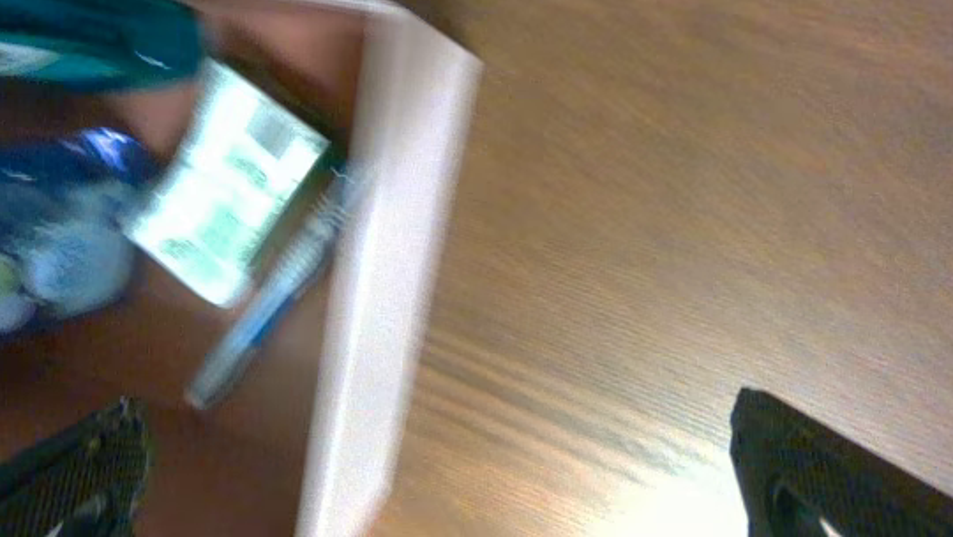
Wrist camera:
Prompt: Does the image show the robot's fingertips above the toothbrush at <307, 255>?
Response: No.

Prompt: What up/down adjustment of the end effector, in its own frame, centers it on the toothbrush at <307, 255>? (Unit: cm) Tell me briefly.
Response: Shift 4.4 cm down.

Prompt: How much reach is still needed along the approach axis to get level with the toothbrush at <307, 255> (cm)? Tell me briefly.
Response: Close to 14.2 cm.

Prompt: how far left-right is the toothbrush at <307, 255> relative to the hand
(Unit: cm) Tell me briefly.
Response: Roughly 5.1 cm to the left.

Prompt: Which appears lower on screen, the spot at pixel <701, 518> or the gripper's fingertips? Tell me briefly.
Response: The spot at pixel <701, 518> is lower in the image.

